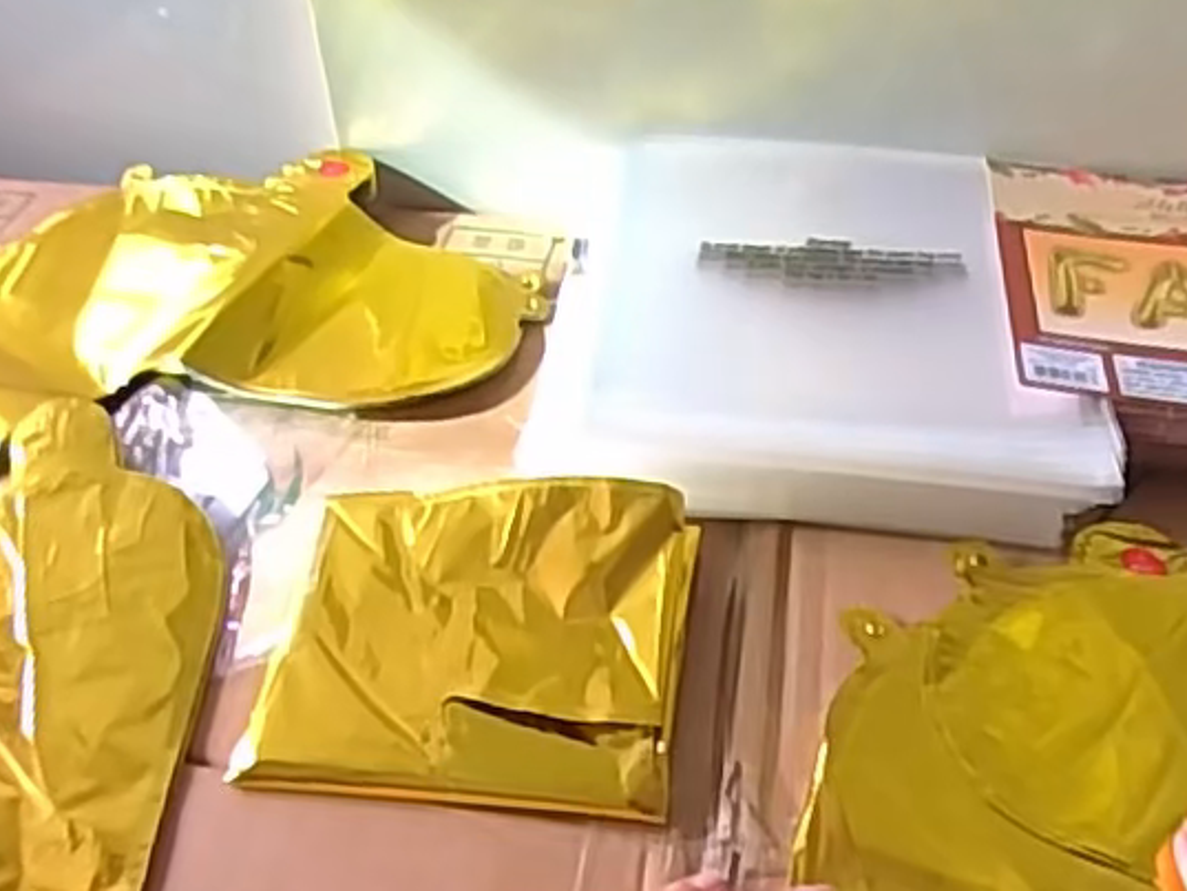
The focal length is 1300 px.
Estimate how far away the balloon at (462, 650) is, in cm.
44.5
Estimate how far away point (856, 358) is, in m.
0.537
